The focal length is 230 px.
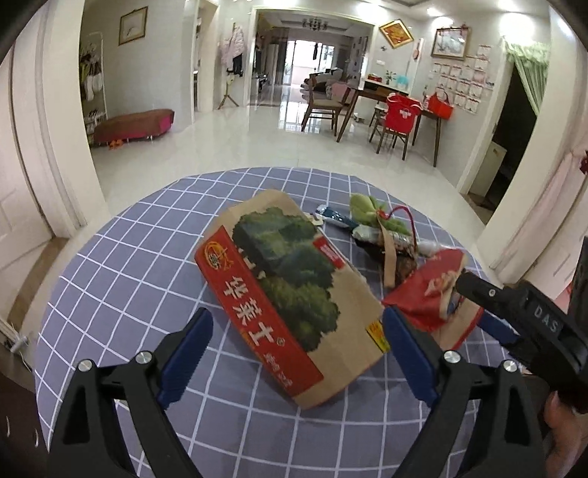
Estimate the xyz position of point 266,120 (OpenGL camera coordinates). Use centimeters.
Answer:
(-40.4, 169.9, -302.2)

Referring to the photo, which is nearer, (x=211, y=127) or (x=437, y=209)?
(x=437, y=209)

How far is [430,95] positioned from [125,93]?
4.090 metres

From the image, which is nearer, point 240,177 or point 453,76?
point 240,177

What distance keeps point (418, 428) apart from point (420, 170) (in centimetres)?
292.0

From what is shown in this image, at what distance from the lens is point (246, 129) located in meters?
2.698

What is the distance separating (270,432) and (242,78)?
4420mm

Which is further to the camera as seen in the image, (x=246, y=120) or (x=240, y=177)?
(x=246, y=120)

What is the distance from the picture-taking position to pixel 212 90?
3.087 meters

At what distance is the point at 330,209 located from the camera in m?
0.336

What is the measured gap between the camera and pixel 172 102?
225.1cm

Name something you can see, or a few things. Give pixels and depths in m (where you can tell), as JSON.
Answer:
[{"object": "green wad", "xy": [364, 209]}, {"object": "red bag", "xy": [426, 296]}, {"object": "brown paper bag", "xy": [290, 296]}, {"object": "round counter", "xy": [116, 280], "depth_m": 0.203}]

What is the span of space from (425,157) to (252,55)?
3307 mm

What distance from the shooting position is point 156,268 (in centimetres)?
22.8

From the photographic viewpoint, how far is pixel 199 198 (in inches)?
12.87

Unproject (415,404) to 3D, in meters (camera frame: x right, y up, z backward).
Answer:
(0.103, -0.139, -0.139)

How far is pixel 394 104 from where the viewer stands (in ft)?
6.895

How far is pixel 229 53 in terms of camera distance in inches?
109.42
